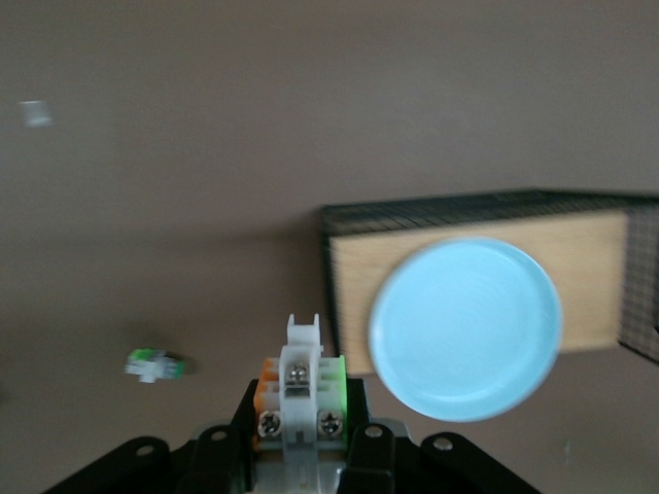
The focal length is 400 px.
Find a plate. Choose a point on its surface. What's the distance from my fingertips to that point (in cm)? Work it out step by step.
Where the fingertips would meet: pixel (307, 402), depth ≈ 16.4 cm
Plate: pixel (467, 319), depth ≈ 39.2 cm
Forward = object depth - fingertip depth = 39.2 - 16.4 = 22.8 cm
Right of the fingertips ≈ 14.4 cm
Down from the fingertips ≈ 0.5 cm
Total distance = √(forward² + right² + down²) = √(22.8² + 14.4² + 0.5²) = 27.0 cm
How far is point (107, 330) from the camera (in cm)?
53.8
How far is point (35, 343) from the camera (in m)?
0.536
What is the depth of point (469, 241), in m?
0.370
